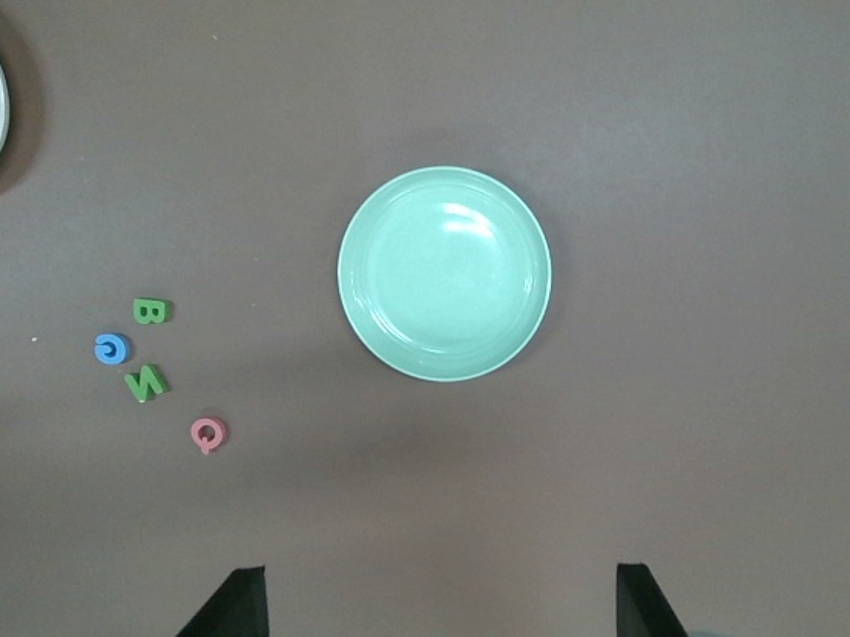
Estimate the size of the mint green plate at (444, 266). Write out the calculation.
Physical size ≈ 19.8 cm
Edges: (444, 168), (444, 381)
Size in pixels = 381 - 168 = 213 px
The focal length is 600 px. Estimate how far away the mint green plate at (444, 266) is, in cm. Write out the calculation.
Depth = focal length × physical size / size in pixels = 600 × 19.8 / 213 = 55.8 cm
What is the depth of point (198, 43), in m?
0.54
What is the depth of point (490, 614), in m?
0.65
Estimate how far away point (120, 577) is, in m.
0.65
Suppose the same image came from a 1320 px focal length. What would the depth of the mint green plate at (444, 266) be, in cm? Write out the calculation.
Depth = focal length × physical size / size in pixels = 1320 × 19.8 / 213 = 122.7 cm
